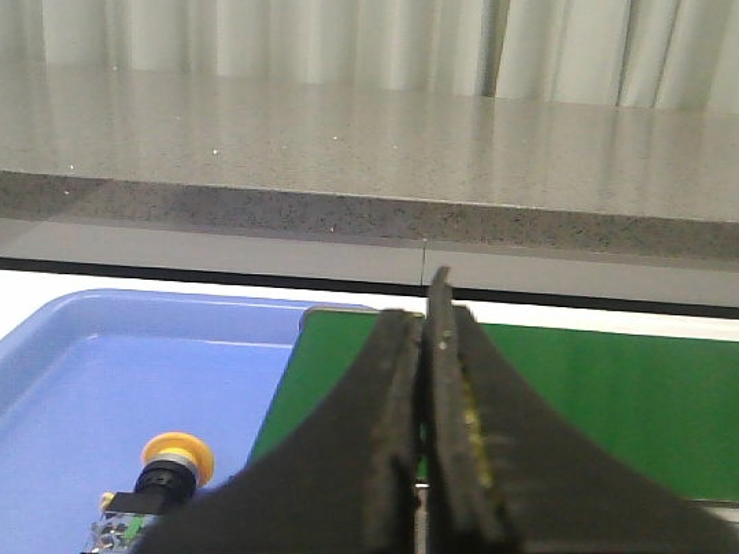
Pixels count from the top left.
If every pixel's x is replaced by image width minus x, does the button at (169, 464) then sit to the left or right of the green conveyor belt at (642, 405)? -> right
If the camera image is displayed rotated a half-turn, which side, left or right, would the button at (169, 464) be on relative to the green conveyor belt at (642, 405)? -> right
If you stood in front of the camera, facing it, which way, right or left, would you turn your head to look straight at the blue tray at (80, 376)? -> right
